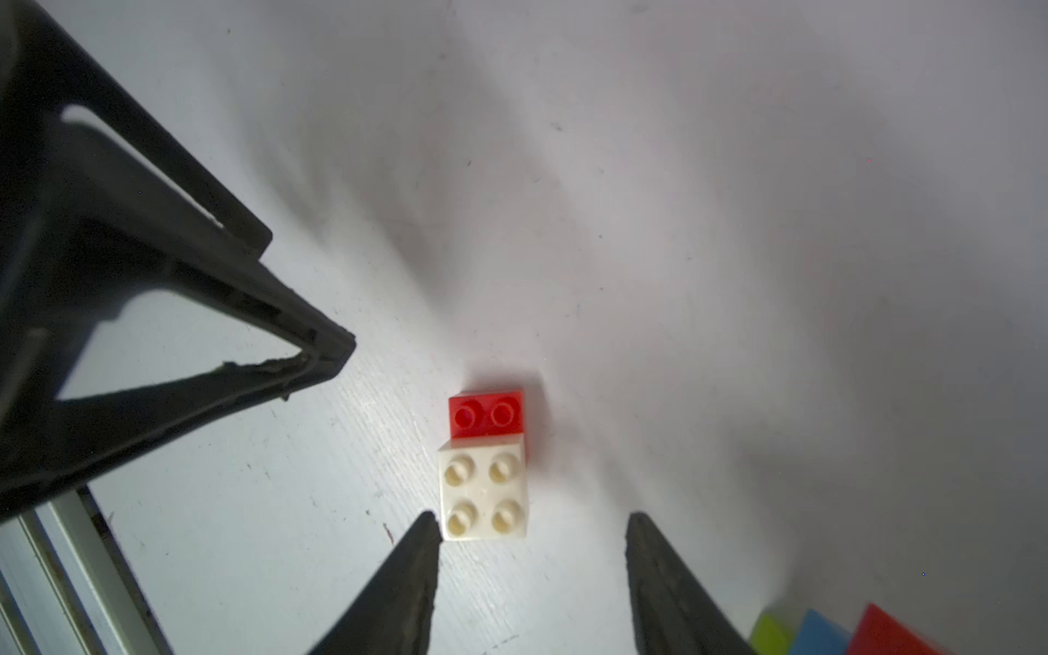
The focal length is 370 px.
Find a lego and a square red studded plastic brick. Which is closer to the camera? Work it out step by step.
Lego: pixel (482, 462), depth ≈ 13.8 cm
Square red studded plastic brick: pixel (489, 415), depth ≈ 16.1 cm
Comparison: 13.8 < 16.1
Closer: lego
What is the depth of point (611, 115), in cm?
17.5
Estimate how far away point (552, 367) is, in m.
0.172
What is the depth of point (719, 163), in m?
0.174
